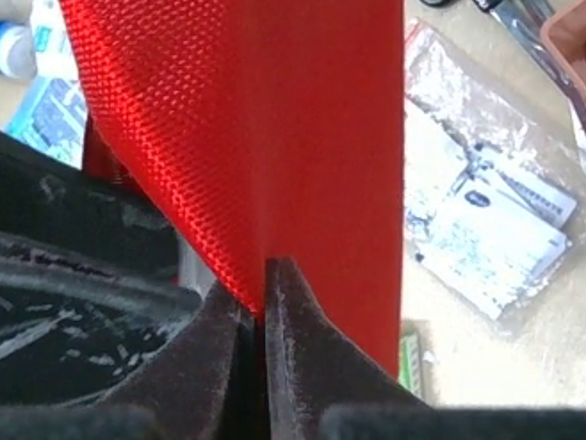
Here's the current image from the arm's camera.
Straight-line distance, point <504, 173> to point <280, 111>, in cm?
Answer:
22.4cm.
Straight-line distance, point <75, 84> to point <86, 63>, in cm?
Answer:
34.9cm.
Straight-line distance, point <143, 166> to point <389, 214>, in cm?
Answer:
9.3cm.
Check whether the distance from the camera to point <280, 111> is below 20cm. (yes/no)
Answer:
Yes.
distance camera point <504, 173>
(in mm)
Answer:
338mm.
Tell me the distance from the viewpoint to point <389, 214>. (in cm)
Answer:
18.9cm.
